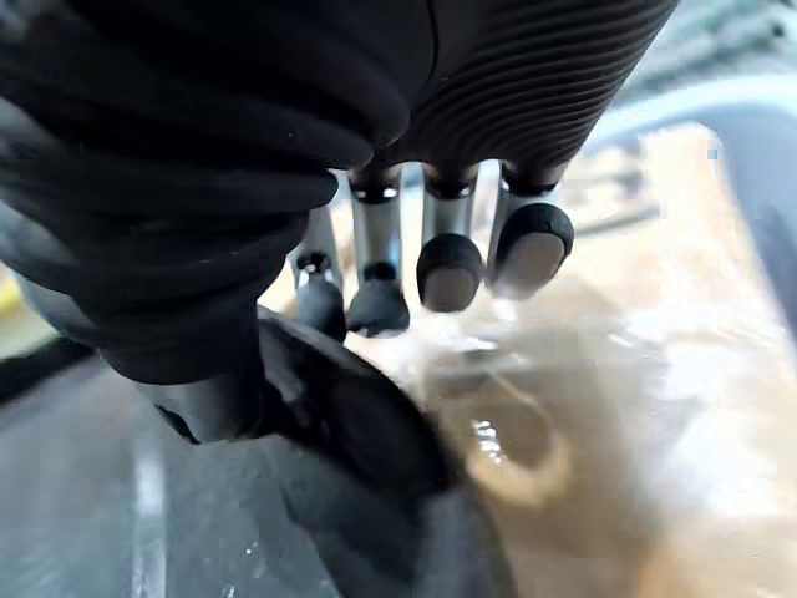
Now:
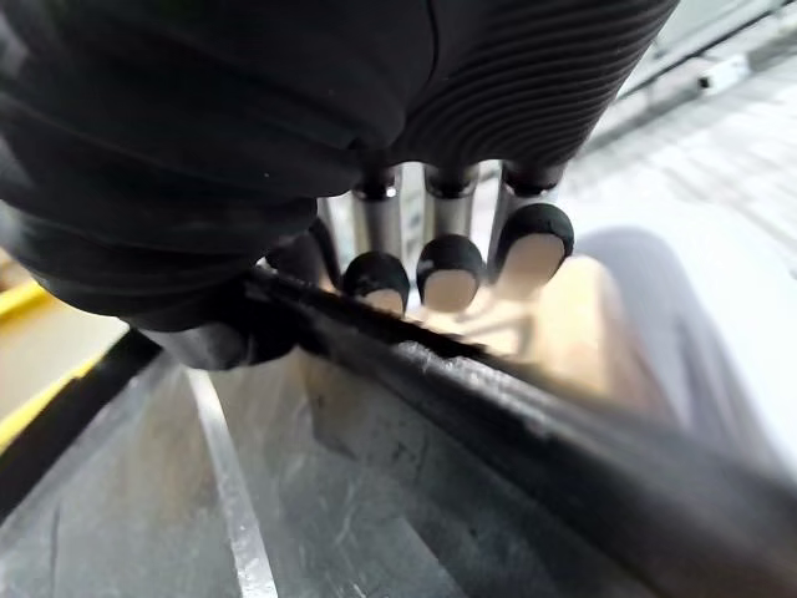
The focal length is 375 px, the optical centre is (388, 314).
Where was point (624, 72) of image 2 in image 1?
on the gripper
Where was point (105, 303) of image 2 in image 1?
on the gripper
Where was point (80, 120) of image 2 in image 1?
on the gripper
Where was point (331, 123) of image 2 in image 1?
on the gripper
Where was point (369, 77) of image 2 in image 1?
on the gripper
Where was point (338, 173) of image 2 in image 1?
on the gripper
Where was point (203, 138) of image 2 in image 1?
on the gripper
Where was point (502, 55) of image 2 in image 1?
on the gripper
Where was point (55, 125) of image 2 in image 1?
on the gripper
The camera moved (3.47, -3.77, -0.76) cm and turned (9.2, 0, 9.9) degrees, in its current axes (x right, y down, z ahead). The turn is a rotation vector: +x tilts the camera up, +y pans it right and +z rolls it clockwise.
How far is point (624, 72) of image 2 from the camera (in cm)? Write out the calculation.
Match in image 1: it moves with the camera, so can't triangulate
Depth by eye ≈ 8.6 cm
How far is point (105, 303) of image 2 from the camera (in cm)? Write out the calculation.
Match in image 1: it moves with the camera, so can't triangulate
Depth by eye ≈ 7.5 cm
